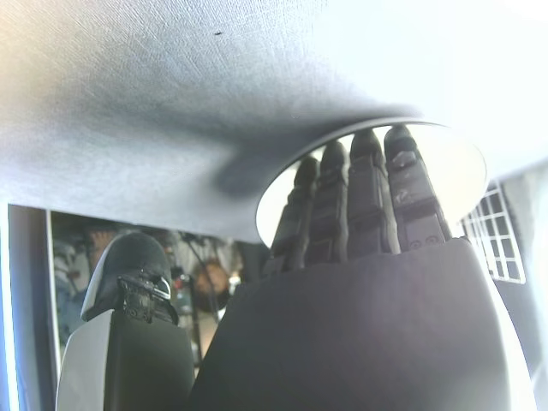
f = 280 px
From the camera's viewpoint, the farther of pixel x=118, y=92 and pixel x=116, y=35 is pixel x=118, y=92.
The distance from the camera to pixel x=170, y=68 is 10cm.
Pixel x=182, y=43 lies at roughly 9cm from the camera.
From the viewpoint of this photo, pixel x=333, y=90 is 14cm away.
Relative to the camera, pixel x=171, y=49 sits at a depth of 10cm.
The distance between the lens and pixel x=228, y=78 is 12cm.
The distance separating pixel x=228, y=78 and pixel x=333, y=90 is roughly 5cm.
